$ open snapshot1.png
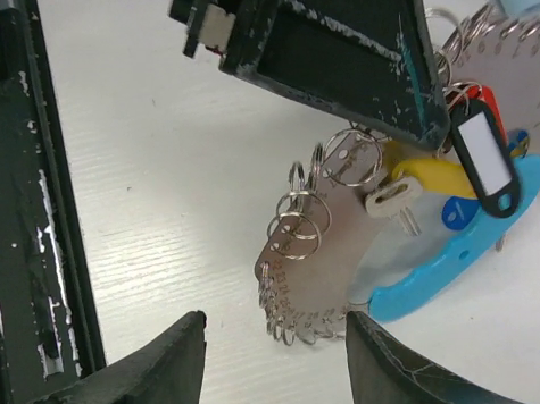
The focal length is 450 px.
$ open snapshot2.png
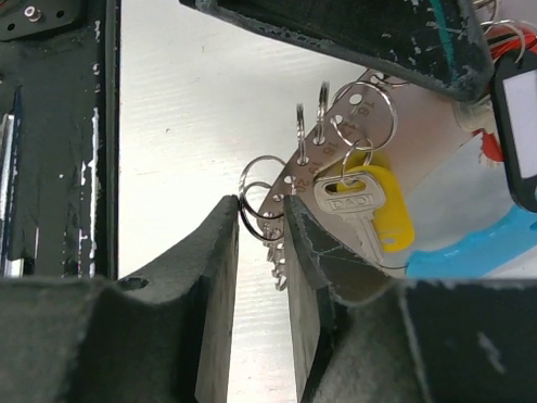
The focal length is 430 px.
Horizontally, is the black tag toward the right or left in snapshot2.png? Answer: right
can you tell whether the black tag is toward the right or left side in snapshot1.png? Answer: right
